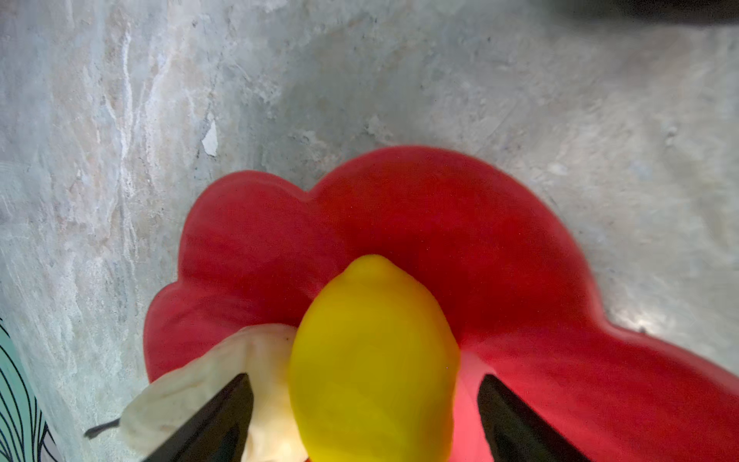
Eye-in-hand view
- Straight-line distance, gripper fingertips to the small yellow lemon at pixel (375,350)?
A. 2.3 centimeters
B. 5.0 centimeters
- A
